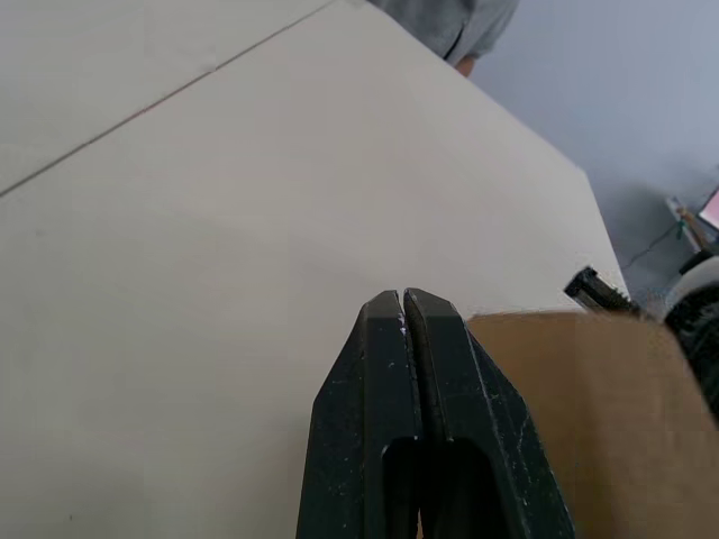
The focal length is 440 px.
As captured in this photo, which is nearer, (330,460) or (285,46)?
(330,460)

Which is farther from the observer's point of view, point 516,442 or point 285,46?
point 285,46

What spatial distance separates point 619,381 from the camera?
83 millimetres

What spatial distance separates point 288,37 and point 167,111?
0.18 metres

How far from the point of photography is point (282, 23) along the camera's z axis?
36.8 cm

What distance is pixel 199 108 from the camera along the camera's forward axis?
23.2 centimetres

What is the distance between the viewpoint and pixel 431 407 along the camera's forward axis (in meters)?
0.06

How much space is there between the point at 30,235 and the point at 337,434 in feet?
0.45

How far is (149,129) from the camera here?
0.664ft

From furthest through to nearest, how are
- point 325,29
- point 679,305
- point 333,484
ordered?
1. point 325,29
2. point 679,305
3. point 333,484

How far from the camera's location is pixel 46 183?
6.18 inches

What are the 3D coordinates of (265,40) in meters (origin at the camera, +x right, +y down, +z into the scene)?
(-0.070, -0.170, 0.328)

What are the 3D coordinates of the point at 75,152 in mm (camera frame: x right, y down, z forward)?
(-113, -46, 173)

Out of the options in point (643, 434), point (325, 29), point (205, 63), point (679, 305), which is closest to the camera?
point (643, 434)

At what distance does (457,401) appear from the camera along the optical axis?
0.197 feet

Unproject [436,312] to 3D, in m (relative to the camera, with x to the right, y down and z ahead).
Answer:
(0.013, 0.008, 0.076)

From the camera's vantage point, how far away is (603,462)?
73 millimetres

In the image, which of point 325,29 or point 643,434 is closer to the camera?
point 643,434

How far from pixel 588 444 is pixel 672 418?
20 mm

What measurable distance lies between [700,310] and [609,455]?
0.361ft

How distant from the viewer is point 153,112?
21.1 cm

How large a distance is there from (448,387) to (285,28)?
38.0cm

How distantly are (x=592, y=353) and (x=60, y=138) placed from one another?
0.650 feet
